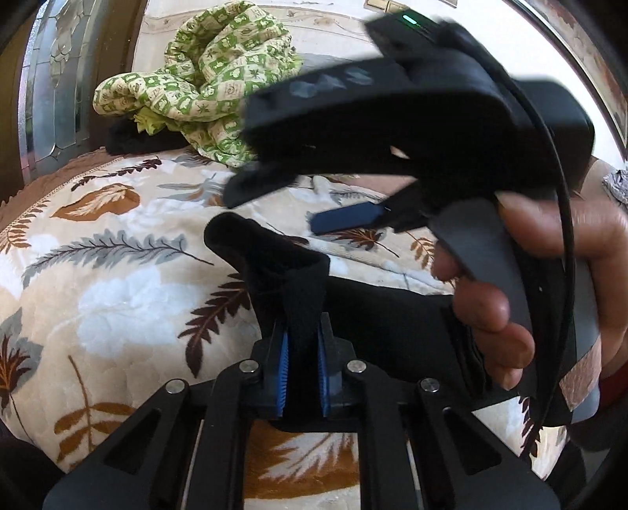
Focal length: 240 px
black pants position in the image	(373, 318)
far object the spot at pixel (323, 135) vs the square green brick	not found
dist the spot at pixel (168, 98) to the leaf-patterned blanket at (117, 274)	38.6 cm
